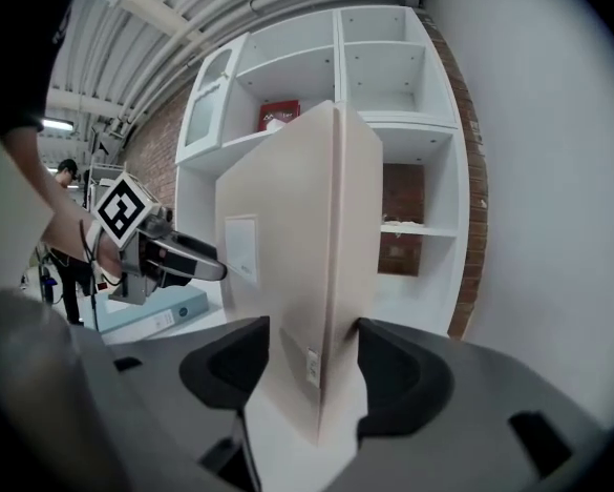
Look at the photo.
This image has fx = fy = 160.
am i right that the spot at 213,120 is further from camera than the box @ 300,247
=> Yep.
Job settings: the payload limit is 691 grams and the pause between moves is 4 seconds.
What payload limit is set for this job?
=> 691 grams
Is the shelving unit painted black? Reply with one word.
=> No
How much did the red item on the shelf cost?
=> Can't tell from the photo.
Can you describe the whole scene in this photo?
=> A gripper's dark jaws are around a pale pink box in front of a tall white shelving unit. Another gripper device with a square black-and-white marker is on the left, and a person stands in the background. The room has brick walls and pipes along the ceiling.
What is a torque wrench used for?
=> It tightens a bolt or nut to a chosen amount of turning force.
Say how far the box @ 300,247 is from the spot at 322,146. [centimetres] A rough figure will do.
=> Somewhere around 5cm.
